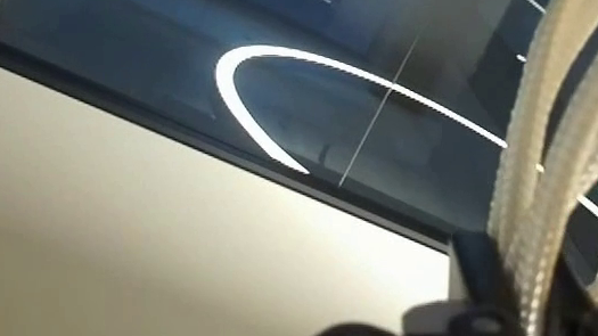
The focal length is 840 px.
Point (223, 324) appears at a camera distance of 8.8 feet.
Along the camera's viewing axis, point (238, 283) is 8.6 feet out.
From where the picture was taken, point (27, 211) is about 8.5 feet away.
Between point (215, 181) and point (161, 30), the distance is 1.6 feet.
The distance between the camera and point (215, 181) comes out to 8.1 feet.
The Euclidean distance from point (238, 283) to point (65, 283) measures 1.8 feet.
Point (27, 211) and point (429, 120) are 4.2 feet apart.
